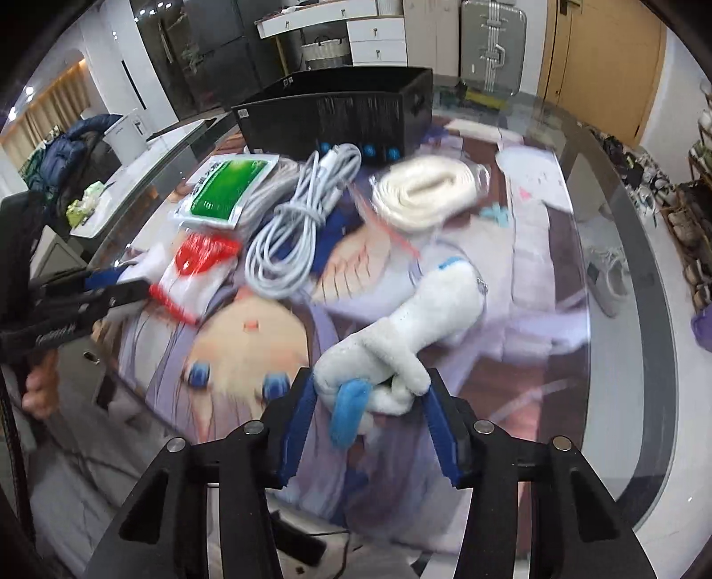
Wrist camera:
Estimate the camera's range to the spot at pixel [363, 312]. It's about 15.3 cm away.
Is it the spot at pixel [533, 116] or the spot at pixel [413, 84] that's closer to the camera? Looks like the spot at pixel [413, 84].
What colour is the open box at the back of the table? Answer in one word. Black
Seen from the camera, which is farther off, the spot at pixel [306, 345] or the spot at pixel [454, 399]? I think the spot at pixel [306, 345].
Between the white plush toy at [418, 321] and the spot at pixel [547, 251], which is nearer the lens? It looks like the white plush toy at [418, 321] is nearer.
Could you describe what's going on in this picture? A black and blue gripper reaches toward a soft white toy lying on a glass table covered with an anime-style print. Coiled cables, small packets and an open black box sit further back, and another gripper is visible at the left edge. Behind the table there are white drawers, a suitcase, a wooden door and shoes along the right side.
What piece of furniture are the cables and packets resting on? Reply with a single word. Table
